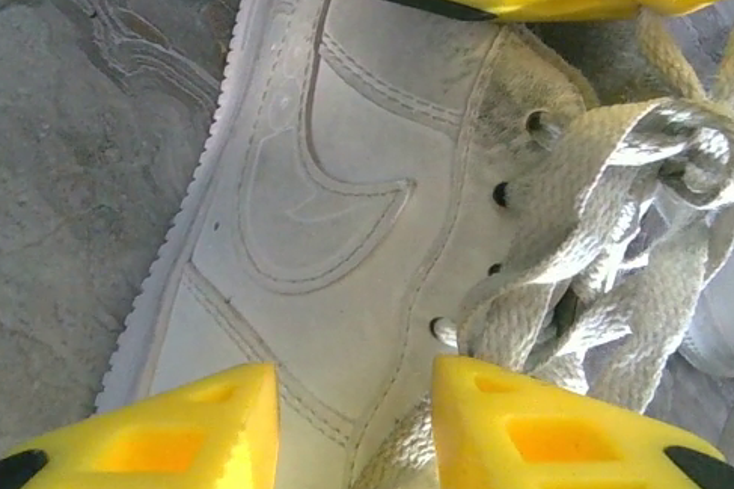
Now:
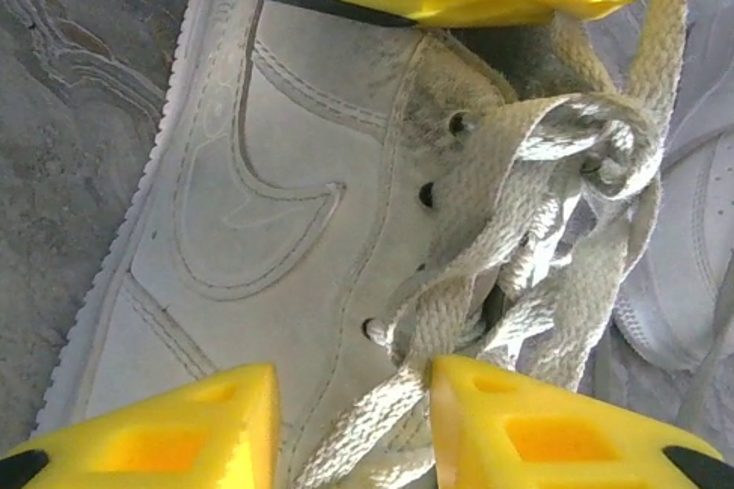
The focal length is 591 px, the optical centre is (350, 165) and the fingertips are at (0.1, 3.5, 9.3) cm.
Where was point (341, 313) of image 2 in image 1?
[408, 311]
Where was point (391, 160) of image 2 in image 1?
[464, 158]
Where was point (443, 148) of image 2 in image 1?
[519, 147]
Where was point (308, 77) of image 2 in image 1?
[379, 72]
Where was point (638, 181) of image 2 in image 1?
[732, 193]
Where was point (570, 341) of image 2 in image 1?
[647, 347]
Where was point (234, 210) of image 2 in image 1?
[300, 204]
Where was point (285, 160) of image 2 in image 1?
[353, 155]
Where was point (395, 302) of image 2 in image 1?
[470, 303]
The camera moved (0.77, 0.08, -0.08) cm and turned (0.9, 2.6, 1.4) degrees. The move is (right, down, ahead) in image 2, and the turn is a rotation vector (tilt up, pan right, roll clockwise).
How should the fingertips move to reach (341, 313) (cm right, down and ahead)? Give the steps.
Same point in image 1: (408, 311)
Lens distortion: small
Corrected for the turn = (408, 311) rotated by (-0.9, -2.6, -1.4) degrees = (385, 319)
Parallax in x = 385 - 341 = 44 px
Pixels from centre = 385 - 350 = 35 px
Depth = (focal length * move right - pixels from centre * move ahead) / parallax = (591 * 0.77 - 35 * (-0.08)) / 44 = (455.07 - (-2.8)) / 44 = 457.87 / 44 = 10.4 cm
Right of the camera = (x - centre x) * depth / focal length = (341 - 350) * 10.4 / 591 = -0.2 cm
Down from the camera = (y - centre y) * depth / focal length = (313 - 165) * 10.4 / 591 = 2.6 cm
Offset = (right, down, depth) - fingertips = (-0.2, 2.6, 10.4) - (0.1, 3.5, 9.3) = (-0.3, -0.9, 1.1) cm
Would the fingertips close on that exact spot? maybe
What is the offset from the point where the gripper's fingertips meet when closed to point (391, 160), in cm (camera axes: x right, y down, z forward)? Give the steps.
Same point in image 1: (464, 158)
Lens distortion: small
Corrected for the turn = (464, 158) rotated by (-0.9, -2.6, -1.4) degrees = (436, 165)
Parallax in x = 436 - 391 = 45 px
Pixels from centre = 436 - 350 = 86 px
Depth = (focal length * move right - pixels from centre * move ahead) / parallax = (591 * 0.77 - 86 * (-0.08)) / 45 = (455.07 - (-6.88)) / 45 = 461.95 / 45 = 10.3 cm
Right of the camera = (x - centre x) * depth / focal length = (391 - 350) * 10.3 / 591 = 0.7 cm
Down from the camera = (y - centre y) * depth / focal length = (160 - 165) * 10.3 / 591 = -0.1 cm
Offset = (right, down, depth) - fingertips = (0.7, -0.1, 10.3) - (0.1, 3.5, 9.3) = (0.6, -3.6, 1.0) cm
Would the fingertips close on that exact spot? no
